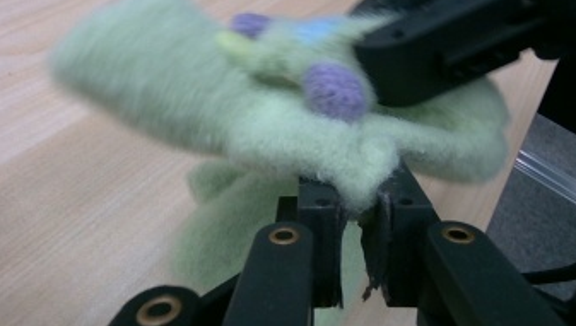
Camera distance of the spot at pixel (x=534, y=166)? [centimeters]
102.9
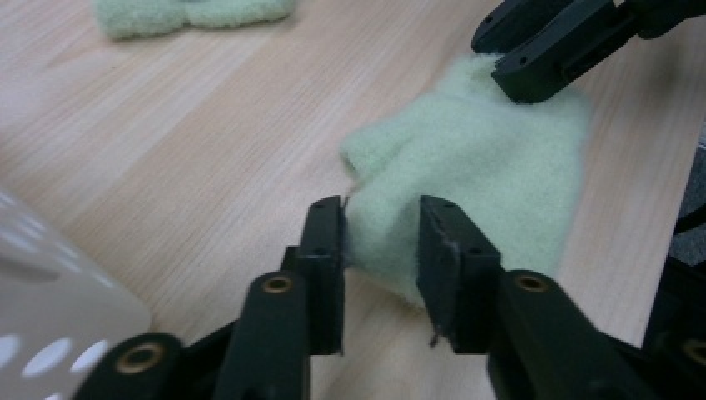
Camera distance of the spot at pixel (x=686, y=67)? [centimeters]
17.1
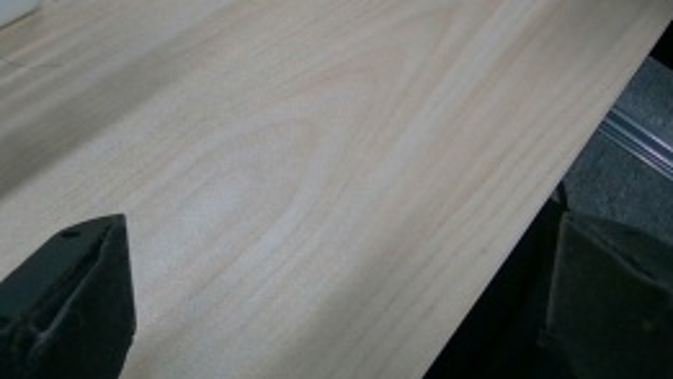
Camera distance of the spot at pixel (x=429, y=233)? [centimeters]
14.7
